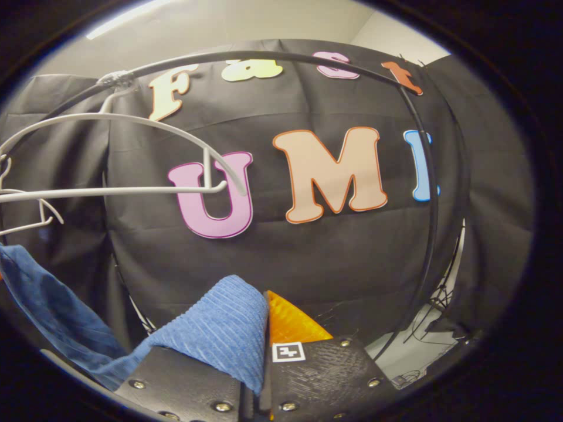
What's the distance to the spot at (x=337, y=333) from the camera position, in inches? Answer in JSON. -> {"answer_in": 24.7}
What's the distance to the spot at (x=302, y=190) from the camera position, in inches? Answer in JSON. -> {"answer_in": 21.4}
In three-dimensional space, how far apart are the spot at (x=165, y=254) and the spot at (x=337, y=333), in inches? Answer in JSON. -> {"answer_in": 31.4}
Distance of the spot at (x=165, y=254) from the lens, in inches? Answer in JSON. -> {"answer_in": 22.0}
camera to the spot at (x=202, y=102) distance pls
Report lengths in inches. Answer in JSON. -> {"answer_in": 21.0}
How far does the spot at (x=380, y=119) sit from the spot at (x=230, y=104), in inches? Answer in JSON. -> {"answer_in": 20.9}
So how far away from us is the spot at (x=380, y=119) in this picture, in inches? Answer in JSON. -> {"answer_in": 21.1}
